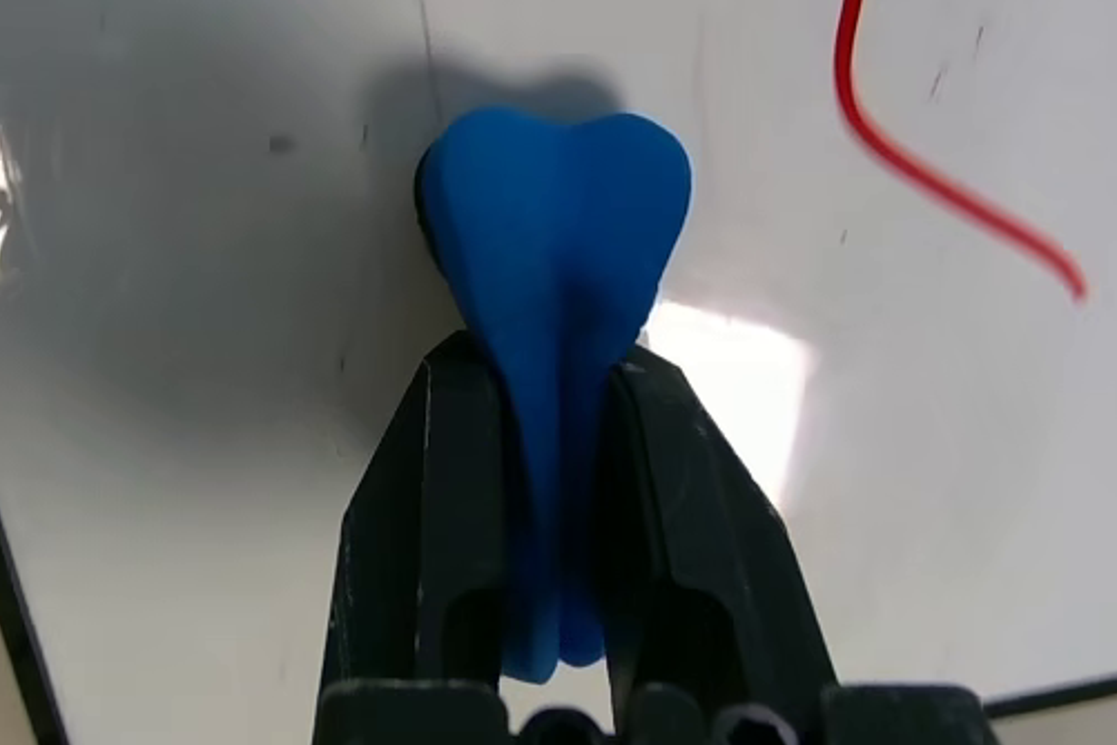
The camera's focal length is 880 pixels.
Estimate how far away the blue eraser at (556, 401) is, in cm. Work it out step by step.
Physical size ≈ 6.8 cm
Edge pixels: (556, 121), (556, 665)
Size in pixels = 665 - 121 = 544 px
Distance from the camera = focal length × physical size / size in pixels = 880 × 6.8 / 544 = 11.0 cm
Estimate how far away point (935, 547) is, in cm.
14.8
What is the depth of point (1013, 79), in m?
0.127
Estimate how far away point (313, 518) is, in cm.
13.2
